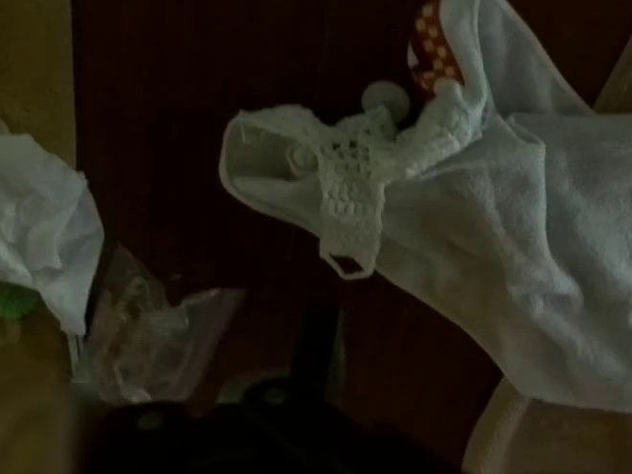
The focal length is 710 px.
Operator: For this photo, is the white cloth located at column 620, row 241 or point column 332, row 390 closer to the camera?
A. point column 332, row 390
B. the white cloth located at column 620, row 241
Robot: A.
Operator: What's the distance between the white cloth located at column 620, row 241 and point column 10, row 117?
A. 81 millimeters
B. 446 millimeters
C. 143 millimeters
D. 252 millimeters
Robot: B.
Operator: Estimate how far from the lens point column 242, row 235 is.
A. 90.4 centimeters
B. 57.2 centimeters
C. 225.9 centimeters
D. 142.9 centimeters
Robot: B.
